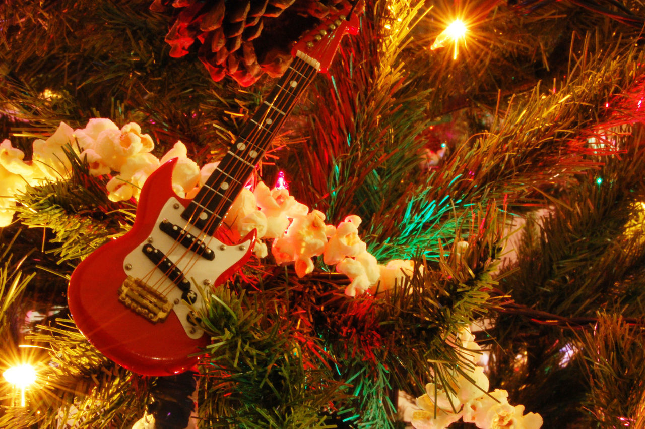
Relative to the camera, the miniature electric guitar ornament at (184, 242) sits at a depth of 19.2 cm.
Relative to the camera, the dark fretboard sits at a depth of 20.5 cm.
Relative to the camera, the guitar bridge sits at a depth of 18.2 cm.
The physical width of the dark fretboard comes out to 1.0 cm.
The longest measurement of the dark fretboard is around 6.5 cm.
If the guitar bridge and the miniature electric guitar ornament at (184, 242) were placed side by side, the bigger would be the miniature electric guitar ornament.
